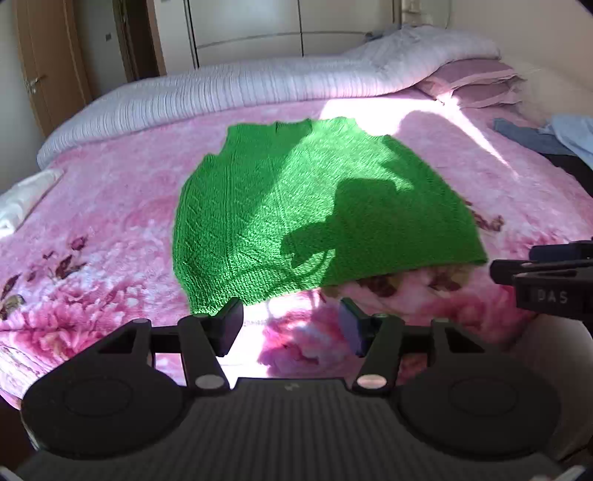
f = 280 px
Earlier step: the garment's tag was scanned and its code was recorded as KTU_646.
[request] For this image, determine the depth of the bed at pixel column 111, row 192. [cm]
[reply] around 51 centimetres
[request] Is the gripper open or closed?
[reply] The gripper is open, with a gap between its two fingers.
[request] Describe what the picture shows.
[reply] A green knitted sleeveless top lies spread out on a bed with a pink floral cover, with a black gripper in the foreground and a rolled striped quilt and pillows behind.
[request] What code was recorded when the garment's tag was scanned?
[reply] The recorded code was KTU_646.
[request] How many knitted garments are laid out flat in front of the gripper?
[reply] Just one
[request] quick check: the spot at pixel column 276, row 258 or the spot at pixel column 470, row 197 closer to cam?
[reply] the spot at pixel column 276, row 258
